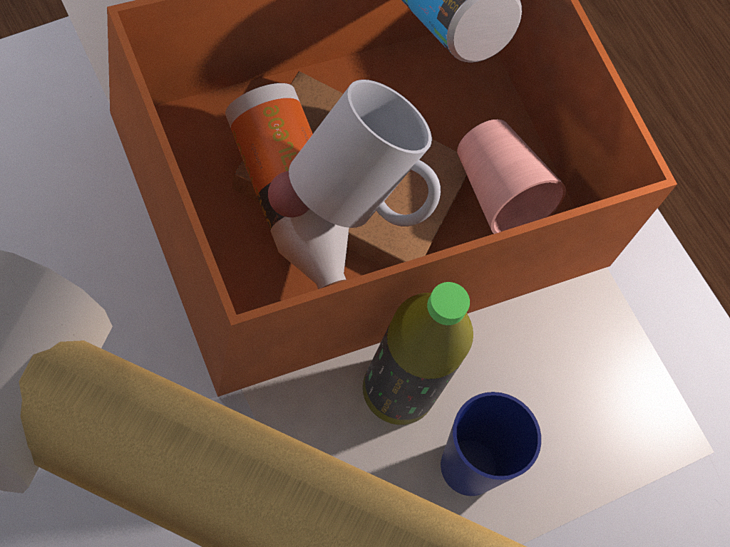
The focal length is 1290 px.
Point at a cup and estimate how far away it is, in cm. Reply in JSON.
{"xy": [490, 444], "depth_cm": 113.8}
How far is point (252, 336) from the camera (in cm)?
101.8
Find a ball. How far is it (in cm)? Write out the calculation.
Pixel: (285, 197)
Endpoints: (273, 178), (295, 216)
Size in the image = √((295 - 273)² + (216 - 178)²) = 44 px
Physical size ≈ 3.7 cm
Depth = focal length · physical size / size in the image = 1290 · 3.7 / 44 = 108.5 cm
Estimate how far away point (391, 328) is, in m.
1.028
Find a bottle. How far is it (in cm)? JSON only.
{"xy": [271, 154], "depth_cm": 113.2}
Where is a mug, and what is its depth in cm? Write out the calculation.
Pixel: (362, 161)
Endpoints: (320, 125), (433, 211)
Size in the image = √((433 - 320)² + (211 - 125)²) = 142 px
Physical size ≈ 11.6 cm
Depth = focal length · physical size / size in the image = 1290 · 11.6 / 142 = 105.4 cm
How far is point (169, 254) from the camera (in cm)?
114.7
